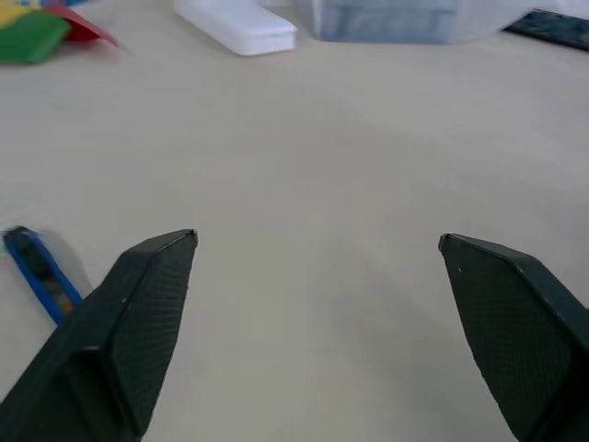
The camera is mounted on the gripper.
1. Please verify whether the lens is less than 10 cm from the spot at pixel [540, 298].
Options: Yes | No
Yes
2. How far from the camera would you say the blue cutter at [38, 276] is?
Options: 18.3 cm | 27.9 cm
18.3 cm
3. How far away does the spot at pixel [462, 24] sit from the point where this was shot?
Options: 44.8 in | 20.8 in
20.8 in
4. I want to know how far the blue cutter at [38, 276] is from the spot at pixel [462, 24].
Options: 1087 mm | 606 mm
606 mm
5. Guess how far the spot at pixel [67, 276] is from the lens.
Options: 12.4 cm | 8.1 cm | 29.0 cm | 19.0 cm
19.0 cm
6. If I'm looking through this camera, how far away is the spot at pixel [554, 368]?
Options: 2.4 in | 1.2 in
2.4 in
